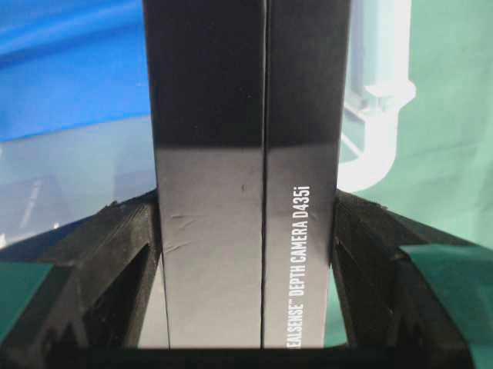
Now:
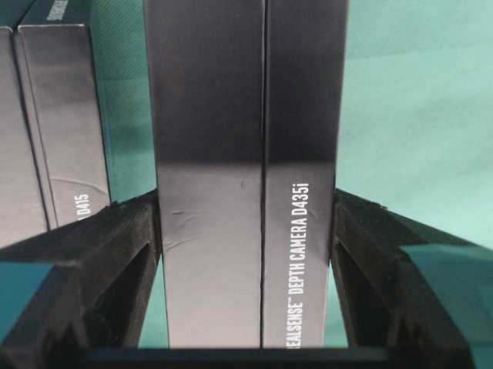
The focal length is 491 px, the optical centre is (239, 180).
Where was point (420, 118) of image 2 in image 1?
hidden
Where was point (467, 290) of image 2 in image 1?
on the gripper
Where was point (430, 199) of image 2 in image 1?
hidden
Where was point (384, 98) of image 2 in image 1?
hidden
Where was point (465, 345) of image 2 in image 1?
on the gripper
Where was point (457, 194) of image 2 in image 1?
hidden
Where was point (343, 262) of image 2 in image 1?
on the gripper
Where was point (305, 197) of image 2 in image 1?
moved
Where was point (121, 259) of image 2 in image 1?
on the gripper
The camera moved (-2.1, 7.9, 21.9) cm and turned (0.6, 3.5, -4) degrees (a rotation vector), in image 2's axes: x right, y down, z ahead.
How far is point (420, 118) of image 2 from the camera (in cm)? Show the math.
Same point in image 1: hidden, so can't triangulate
Depth by eye ≈ 30.7 cm
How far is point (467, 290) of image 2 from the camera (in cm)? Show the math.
Same point in image 1: it moves with the camera, so can't triangulate
Depth by eye ≈ 8.8 cm
